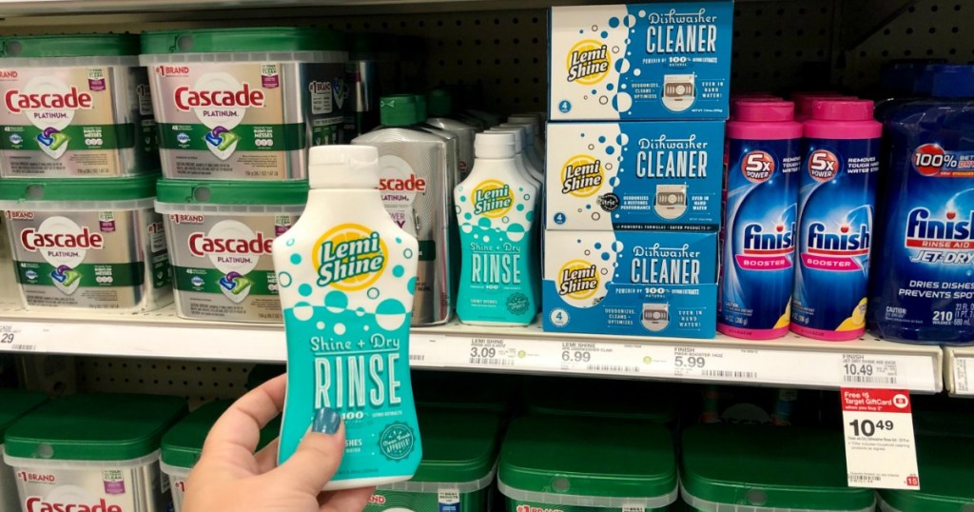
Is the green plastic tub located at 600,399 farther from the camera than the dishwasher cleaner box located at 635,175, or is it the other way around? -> The green plastic tub.
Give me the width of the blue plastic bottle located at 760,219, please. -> 0.062 metres.
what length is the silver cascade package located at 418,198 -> 0.210 metres.
